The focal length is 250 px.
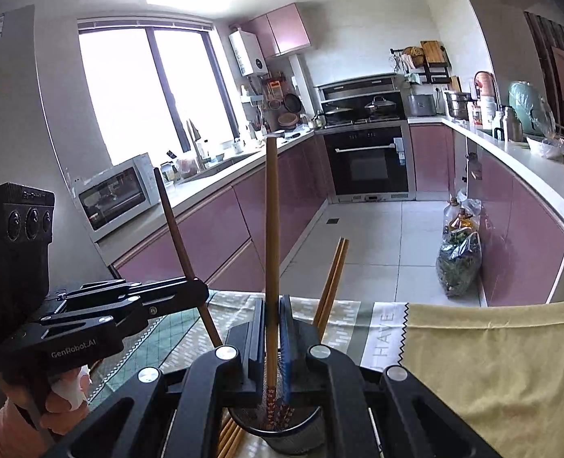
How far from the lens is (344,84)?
2.305 meters

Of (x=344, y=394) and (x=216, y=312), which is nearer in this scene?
(x=344, y=394)

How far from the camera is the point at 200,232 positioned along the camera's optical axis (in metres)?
1.056

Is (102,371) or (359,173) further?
(359,173)

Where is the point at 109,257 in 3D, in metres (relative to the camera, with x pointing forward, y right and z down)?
(0.674, -0.566, 0.088)

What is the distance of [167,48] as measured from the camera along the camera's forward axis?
1.569m

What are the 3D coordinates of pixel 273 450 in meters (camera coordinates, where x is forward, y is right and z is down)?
(0.189, -0.005, 0.237)

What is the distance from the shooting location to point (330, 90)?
242.5 centimetres

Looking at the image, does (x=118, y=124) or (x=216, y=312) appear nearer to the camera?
(x=216, y=312)

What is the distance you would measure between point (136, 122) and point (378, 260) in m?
1.928

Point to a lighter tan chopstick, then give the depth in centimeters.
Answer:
[272, 223], 13.2 centimeters

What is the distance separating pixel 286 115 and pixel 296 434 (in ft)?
9.644

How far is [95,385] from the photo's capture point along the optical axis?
0.291 m

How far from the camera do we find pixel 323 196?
2.541 meters

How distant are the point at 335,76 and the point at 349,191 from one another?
52.58 inches

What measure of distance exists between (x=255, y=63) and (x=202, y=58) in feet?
1.850

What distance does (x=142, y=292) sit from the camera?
0.436 ft

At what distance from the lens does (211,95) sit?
2.105 meters
